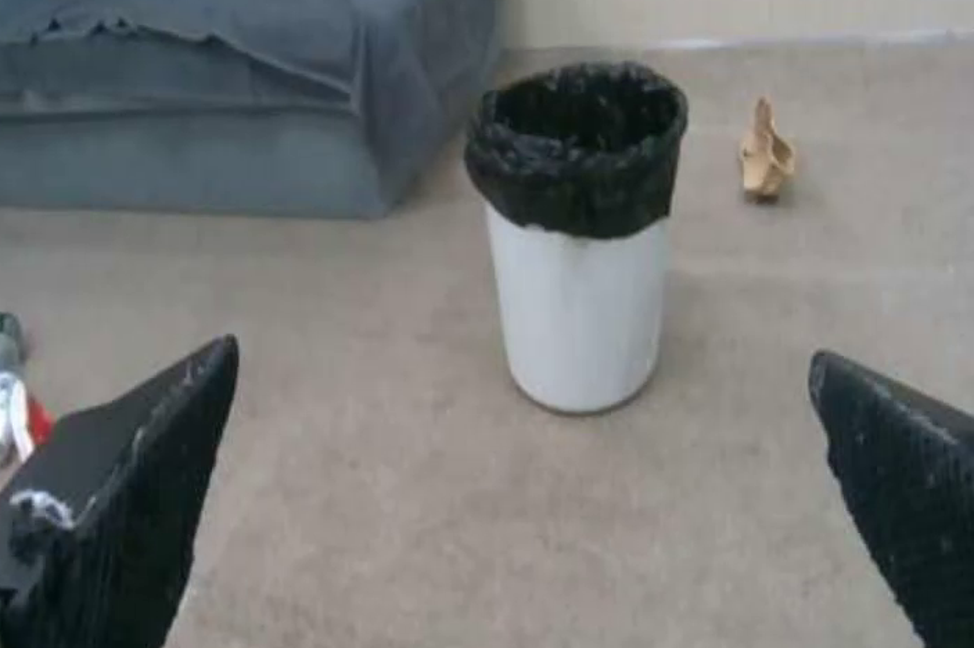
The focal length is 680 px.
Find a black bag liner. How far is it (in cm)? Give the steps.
Pixel: (571, 154)
Edge pixels: (472, 123), (677, 163)
Span in pixels = √((677 - 472)² + (163 - 123)²) = 209 px
Real span ≈ 22.1 cm
Depth = focal length · real span / span in pixels = 680 · 22.1 / 209 = 71.9 cm
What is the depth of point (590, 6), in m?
1.69
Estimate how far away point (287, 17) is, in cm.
114.0
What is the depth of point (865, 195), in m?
1.07
